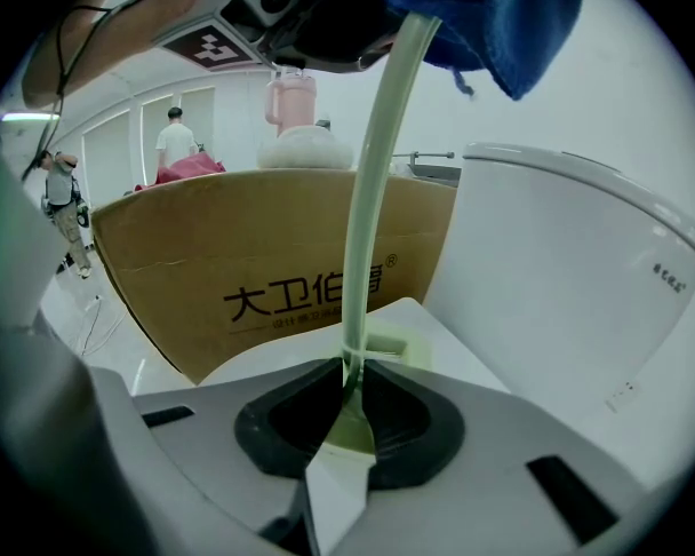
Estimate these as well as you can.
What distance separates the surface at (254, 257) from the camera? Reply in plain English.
The surface at (254, 257) has a depth from the camera of 28.9 cm.
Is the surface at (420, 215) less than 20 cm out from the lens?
nope
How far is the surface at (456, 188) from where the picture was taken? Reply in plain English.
The surface at (456, 188) is at a depth of 37.0 cm.
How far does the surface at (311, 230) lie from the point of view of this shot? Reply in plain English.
The surface at (311, 230) appears at a camera distance of 30.3 cm.
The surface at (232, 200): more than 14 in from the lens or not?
nope
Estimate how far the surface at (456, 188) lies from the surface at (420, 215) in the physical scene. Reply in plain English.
The distance from the surface at (420, 215) to the surface at (456, 188) is 13.9 cm.
